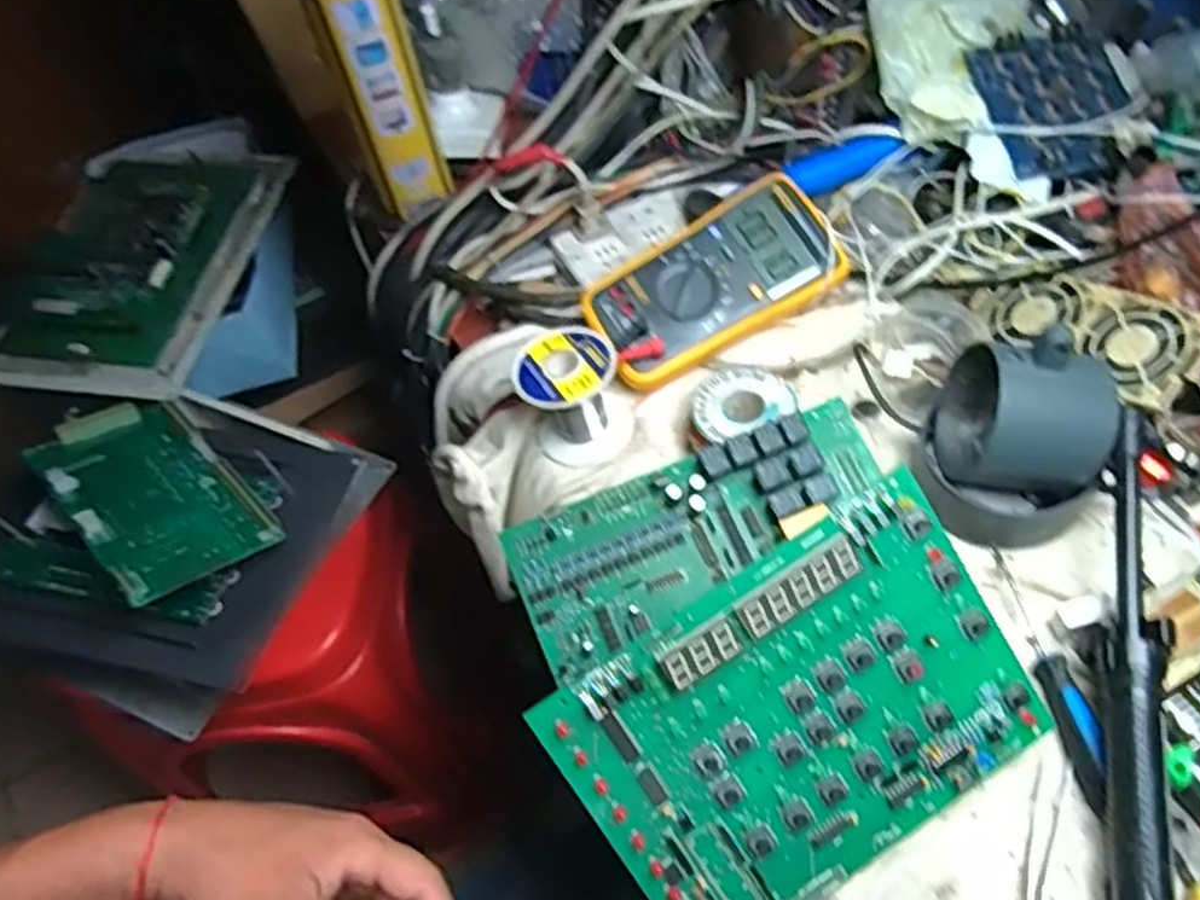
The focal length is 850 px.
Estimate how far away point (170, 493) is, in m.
0.694
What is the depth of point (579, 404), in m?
0.534
